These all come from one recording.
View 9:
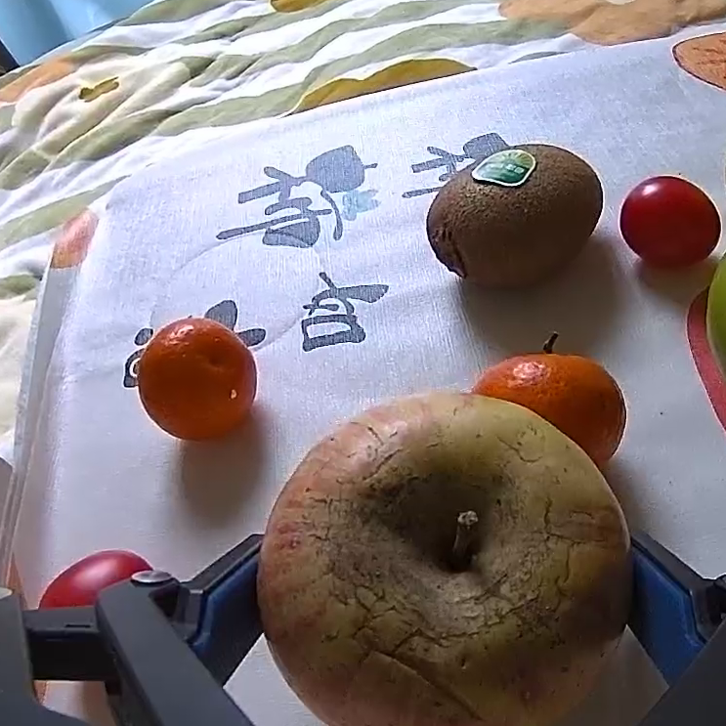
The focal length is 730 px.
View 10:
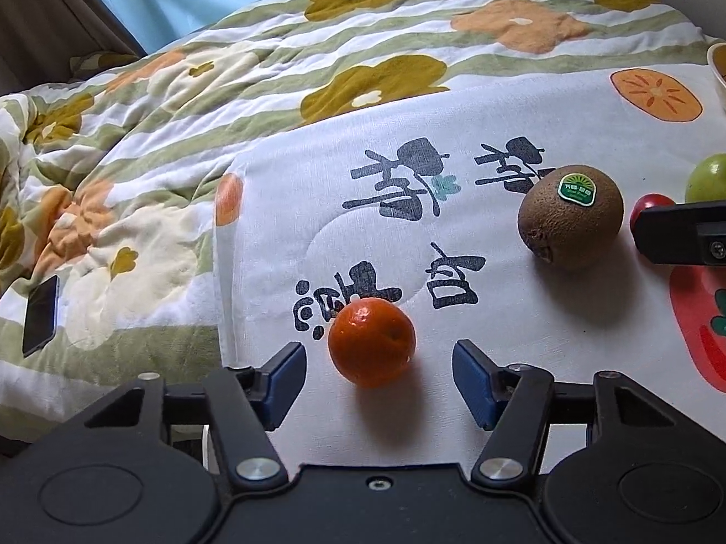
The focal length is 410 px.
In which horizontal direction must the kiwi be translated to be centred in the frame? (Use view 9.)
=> Left
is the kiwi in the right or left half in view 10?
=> Right
